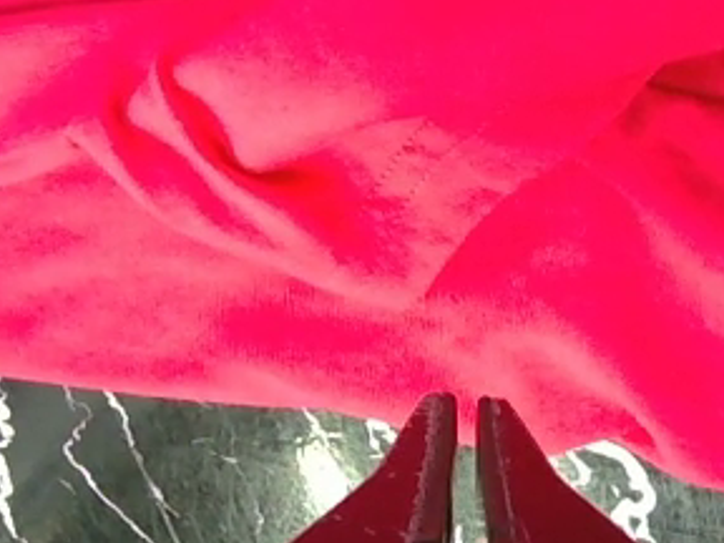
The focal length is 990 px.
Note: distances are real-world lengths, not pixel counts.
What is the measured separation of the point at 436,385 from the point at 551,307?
3.5 cm

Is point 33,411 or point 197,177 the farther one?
point 33,411

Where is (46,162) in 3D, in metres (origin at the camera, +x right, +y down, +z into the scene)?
(-0.064, -0.022, 0.211)

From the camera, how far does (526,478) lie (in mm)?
105

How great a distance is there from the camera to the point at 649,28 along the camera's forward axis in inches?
5.70

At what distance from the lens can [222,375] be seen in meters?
0.231

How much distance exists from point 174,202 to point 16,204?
0.064 m

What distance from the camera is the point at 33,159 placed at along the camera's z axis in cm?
21.2

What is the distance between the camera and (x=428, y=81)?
0.159m

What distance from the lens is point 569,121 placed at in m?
0.162

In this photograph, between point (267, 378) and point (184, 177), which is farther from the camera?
point (267, 378)

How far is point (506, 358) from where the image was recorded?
7.71 inches

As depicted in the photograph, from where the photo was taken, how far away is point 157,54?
184 millimetres

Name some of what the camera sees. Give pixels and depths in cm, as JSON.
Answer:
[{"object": "red cloth", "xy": [493, 51], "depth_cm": 15.4}]

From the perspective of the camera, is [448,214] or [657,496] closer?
[448,214]

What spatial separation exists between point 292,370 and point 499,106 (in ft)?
0.280

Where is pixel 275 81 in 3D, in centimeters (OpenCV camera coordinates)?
(-1.4, -3.2, 16.7)

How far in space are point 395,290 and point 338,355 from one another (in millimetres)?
27
